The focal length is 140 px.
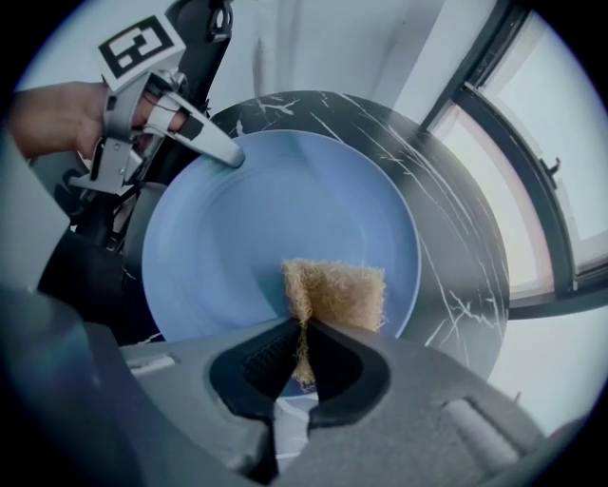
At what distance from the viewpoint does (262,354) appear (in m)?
0.060

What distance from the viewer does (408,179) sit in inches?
7.52

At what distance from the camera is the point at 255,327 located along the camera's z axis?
0.264 ft

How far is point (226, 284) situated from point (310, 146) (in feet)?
0.565

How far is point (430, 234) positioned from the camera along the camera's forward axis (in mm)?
161

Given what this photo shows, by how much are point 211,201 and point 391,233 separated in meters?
0.192

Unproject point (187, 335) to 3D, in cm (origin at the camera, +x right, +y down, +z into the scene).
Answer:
(-10.0, 7.8, 8.9)

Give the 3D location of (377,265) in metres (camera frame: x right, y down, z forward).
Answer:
(0.069, 0.021, 0.129)

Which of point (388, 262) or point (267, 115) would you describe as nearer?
point (388, 262)

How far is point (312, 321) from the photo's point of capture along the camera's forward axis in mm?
97

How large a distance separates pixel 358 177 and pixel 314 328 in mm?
153

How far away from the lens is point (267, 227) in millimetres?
136

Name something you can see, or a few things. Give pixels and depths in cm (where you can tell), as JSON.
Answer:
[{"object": "tan sponge", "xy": [337, 294]}, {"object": "blue plate", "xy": [266, 219], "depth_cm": 13.9}]

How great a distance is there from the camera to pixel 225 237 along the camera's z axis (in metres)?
0.128

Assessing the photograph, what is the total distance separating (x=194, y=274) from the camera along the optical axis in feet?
0.364

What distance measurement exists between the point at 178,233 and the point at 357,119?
14.60 inches

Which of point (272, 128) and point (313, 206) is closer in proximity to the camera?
point (313, 206)
